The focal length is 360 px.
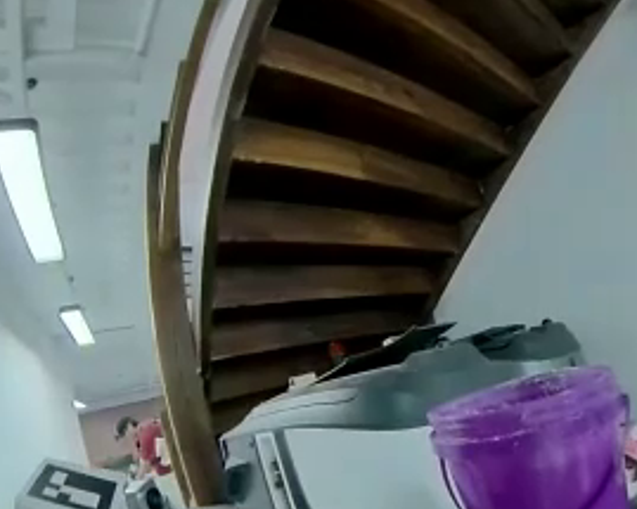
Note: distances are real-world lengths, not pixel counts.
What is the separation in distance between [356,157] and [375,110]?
19.3cm

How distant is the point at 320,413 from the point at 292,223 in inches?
37.06

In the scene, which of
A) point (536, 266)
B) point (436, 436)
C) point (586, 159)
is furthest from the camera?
point (536, 266)

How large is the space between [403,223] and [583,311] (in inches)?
36.71

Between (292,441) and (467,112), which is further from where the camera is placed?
(467,112)

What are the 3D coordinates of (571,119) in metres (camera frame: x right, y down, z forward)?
(1.030, -0.680, 1.337)

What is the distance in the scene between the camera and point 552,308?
4.450 ft

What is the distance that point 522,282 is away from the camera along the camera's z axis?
4.962 ft

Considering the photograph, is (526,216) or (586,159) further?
(526,216)

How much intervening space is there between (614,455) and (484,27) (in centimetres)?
156.8

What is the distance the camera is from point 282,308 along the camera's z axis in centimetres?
175.8

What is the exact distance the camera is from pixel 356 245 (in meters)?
1.579

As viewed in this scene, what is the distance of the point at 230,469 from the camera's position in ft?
2.599

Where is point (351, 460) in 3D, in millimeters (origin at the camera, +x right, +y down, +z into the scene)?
(31, 329, 537)

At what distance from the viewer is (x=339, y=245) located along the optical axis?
5.083ft

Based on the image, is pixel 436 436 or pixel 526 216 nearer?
pixel 436 436

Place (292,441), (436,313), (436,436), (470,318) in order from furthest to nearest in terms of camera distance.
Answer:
1. (436,313)
2. (470,318)
3. (292,441)
4. (436,436)

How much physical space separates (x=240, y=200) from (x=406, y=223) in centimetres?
74.9

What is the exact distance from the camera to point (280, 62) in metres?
1.085

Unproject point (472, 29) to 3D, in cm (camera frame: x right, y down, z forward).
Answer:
(49.4, -90.7, 127.9)

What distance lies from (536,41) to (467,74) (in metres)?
0.375

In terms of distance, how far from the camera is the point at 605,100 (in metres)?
1.208

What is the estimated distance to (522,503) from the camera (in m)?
0.173
